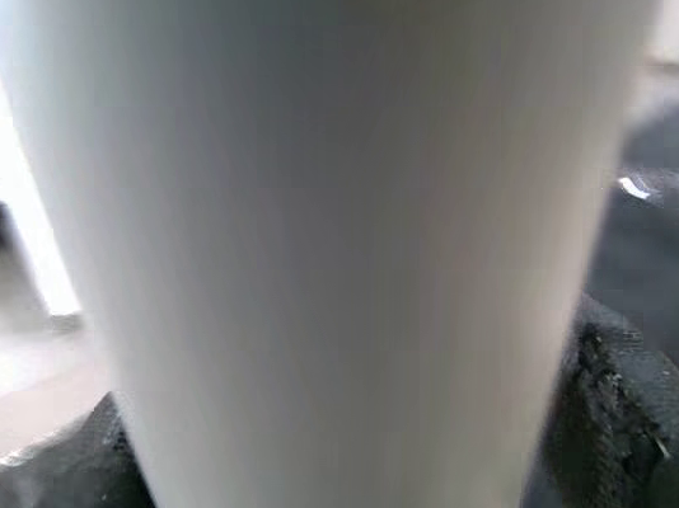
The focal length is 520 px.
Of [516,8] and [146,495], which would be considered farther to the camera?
[146,495]

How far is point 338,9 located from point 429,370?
0.113ft

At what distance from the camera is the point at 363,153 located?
1.59 inches

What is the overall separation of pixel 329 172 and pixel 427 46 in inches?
0.47

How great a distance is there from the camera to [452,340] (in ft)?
0.17

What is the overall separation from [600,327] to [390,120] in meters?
0.05

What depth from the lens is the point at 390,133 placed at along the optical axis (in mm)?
40

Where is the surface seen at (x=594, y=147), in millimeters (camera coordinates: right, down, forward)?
(24, -10, 47)

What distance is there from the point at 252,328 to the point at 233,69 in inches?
0.92

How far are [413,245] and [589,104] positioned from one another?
0.76 inches

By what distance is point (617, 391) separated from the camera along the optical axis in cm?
6.1

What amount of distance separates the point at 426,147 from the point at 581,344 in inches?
1.63

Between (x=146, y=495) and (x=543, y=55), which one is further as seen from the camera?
(x=146, y=495)

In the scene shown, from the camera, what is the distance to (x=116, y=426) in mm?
63

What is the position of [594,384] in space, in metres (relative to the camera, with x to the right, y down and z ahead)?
(0.031, 0.016, 0.064)

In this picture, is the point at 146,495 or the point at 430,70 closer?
the point at 430,70

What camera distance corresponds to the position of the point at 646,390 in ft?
0.20

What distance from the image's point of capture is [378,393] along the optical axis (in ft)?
0.17

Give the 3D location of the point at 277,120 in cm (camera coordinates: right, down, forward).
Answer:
(-0.5, -1.0, 3.9)

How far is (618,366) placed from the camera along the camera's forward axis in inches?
2.48

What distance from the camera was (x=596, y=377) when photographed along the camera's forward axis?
6.4 cm
